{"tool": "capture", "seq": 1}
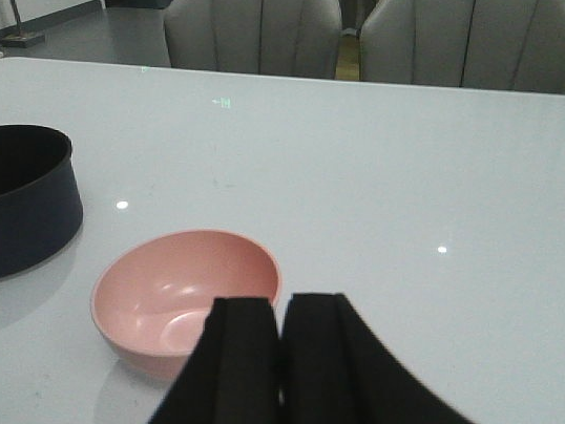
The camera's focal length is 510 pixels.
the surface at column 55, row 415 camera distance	35.0 centimeters
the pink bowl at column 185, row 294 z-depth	41.8 centimeters
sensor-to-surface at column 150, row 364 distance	33.7 centimeters
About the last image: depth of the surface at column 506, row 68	110.6 centimeters
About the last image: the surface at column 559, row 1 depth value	100.3 centimeters
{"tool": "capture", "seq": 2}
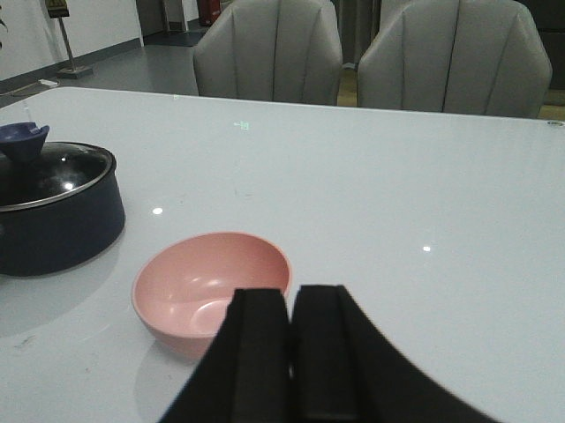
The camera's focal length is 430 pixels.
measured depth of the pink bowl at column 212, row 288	41.8 centimeters
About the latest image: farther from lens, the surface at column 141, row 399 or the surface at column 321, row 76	The surface at column 321, row 76
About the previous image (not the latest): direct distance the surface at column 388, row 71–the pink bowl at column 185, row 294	87.6 centimeters
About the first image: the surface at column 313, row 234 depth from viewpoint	51.2 centimeters
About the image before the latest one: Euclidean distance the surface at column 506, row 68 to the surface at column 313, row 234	81.4 centimeters
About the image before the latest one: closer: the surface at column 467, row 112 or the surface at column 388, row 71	The surface at column 467, row 112
